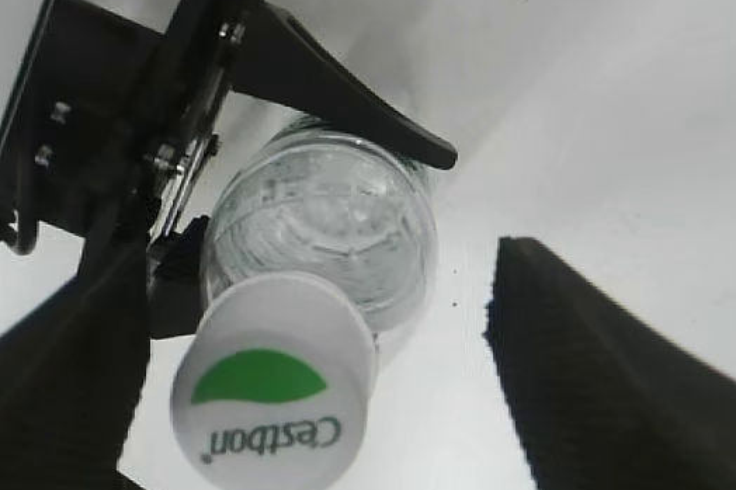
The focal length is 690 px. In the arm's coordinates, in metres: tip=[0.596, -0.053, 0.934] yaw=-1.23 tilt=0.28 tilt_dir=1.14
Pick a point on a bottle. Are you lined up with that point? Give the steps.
Bottle: pixel (323, 209)
Going straight down, the gripper lands at: (322, 292)
Offset right in the image ≈ -0.010 m
Offset up in the image ≈ -0.003 m
Image right, in the arm's axes = (cos(yaw), sin(yaw)) = (cos(-1.23), sin(-1.23)) = (0.334, -0.942)
Image up, in the arm's axes = (-sin(yaw), cos(yaw)) = (0.942, 0.334)
Move = offset right × image right + offset up × image up = -0.010 × (0.334, -0.942) + (-0.003) × (0.942, 0.334) = (-0.006, 0.008) m
Target = tip + move = (0.596, -0.053) + (-0.006, 0.008) = (0.590, -0.045) m
Distance to move = √((-0.006)² + 0.008²) = 0.010 m
Lined up (within 0.02 m)? 0.010 < 0.02, so yes
